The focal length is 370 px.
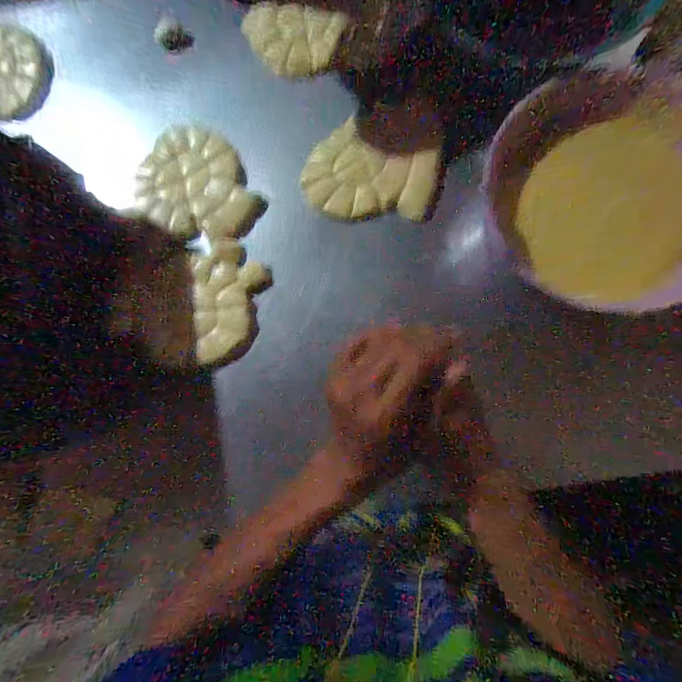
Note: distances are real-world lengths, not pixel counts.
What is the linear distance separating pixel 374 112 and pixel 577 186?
0.294 m

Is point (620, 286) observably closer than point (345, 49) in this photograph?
Yes

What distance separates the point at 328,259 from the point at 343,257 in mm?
23

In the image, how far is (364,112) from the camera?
54.4cm

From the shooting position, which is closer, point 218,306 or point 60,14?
point 218,306

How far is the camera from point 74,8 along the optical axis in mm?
603

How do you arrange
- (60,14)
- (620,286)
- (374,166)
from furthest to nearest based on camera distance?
(60,14), (374,166), (620,286)

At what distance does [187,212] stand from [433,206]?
0.364 meters

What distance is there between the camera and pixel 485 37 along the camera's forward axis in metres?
0.469

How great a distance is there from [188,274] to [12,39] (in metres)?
0.506

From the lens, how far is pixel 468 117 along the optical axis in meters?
0.504

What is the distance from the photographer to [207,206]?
56.3 cm

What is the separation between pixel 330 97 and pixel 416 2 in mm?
155

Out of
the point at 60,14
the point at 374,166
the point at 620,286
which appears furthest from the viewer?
the point at 60,14

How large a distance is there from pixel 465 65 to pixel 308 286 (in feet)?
1.175

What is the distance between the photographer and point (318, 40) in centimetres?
56.3

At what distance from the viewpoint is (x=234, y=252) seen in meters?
0.555

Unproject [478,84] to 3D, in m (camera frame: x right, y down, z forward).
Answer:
(0.181, -0.337, 0.491)

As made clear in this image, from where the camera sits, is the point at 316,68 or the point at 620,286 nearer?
the point at 620,286

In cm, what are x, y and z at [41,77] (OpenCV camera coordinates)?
(-48.9, -42.9, 60.9)

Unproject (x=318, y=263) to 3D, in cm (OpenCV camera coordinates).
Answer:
(-3.4, -11.6, 56.1)

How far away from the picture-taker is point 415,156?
0.532 metres

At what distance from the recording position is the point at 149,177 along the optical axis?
1.848ft
